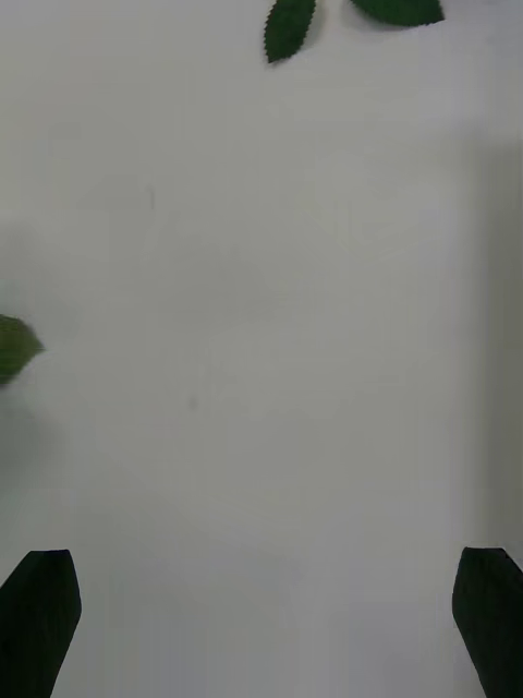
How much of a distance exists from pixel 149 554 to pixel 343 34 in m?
0.337

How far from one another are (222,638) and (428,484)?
0.151 m

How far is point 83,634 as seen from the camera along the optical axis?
0.277m

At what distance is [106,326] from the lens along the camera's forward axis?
0.937 feet

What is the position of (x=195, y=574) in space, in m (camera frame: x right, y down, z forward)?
(-0.037, 0.136, 0.258)

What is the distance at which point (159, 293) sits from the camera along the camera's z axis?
276mm

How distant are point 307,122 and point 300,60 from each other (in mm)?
41

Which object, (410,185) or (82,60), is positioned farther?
(82,60)

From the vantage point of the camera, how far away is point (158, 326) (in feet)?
0.901

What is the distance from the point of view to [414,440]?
0.747 ft

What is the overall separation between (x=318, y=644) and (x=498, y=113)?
304 mm

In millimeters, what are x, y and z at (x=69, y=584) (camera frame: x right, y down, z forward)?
(-41, 52, 94)

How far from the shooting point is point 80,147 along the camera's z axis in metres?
0.300

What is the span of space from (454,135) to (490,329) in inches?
4.23

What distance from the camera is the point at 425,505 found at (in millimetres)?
224

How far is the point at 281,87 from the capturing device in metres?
0.260

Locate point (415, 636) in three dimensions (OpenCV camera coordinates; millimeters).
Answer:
(84, 150, 222)

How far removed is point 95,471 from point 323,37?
1.006 ft

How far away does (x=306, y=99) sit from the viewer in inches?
10.05
